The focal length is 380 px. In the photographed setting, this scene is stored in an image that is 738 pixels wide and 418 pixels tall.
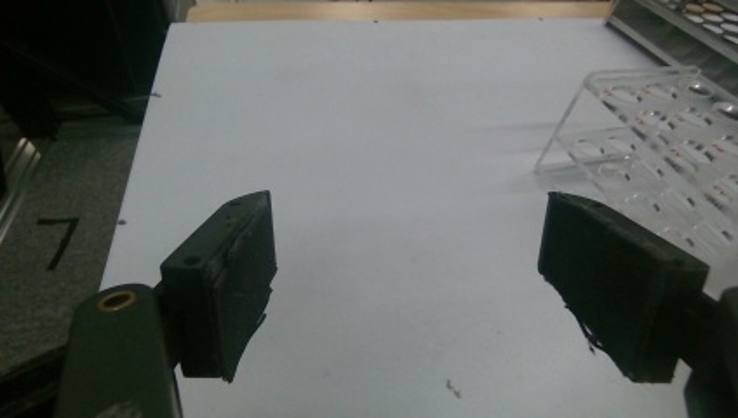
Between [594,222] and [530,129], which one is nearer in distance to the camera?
[594,222]

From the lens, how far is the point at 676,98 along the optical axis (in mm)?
204

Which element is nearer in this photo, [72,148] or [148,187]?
[148,187]

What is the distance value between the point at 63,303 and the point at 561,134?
3.429 ft

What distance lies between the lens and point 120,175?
1.121 metres

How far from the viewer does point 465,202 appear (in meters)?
0.236

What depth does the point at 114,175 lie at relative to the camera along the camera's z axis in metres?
1.120

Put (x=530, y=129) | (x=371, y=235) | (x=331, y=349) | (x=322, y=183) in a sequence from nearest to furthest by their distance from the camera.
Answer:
(x=331, y=349), (x=371, y=235), (x=322, y=183), (x=530, y=129)

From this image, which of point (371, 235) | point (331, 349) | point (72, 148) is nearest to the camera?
point (331, 349)

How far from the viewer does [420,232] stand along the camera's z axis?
0.713 feet

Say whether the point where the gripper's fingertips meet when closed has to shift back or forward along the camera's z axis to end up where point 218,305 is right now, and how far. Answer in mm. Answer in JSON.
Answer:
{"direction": "back", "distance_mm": 45}

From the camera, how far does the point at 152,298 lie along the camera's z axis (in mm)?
64

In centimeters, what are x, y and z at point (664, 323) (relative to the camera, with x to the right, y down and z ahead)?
(5.4, 2.1, 6.8)

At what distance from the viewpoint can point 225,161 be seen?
241 mm

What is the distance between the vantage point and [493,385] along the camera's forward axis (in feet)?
0.541

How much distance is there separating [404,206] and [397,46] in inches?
8.13

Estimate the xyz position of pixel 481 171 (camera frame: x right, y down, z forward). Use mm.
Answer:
(76, -25, 256)

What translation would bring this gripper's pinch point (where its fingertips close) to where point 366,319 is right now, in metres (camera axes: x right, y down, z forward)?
(-0.011, 0.051, 0.068)

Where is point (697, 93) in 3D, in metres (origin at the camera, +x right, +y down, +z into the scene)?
(0.189, -0.067, 0.216)

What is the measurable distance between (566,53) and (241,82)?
323mm

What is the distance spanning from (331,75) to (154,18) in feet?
3.882

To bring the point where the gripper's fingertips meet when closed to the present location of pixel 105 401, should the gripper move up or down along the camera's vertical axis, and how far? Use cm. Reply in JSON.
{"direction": "down", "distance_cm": 2.1}

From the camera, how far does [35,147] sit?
1.169 metres

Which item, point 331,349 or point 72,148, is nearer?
point 331,349

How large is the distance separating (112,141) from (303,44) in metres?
1.161

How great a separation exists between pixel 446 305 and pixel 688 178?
0.394 feet

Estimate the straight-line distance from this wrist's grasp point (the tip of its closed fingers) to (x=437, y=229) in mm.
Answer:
113
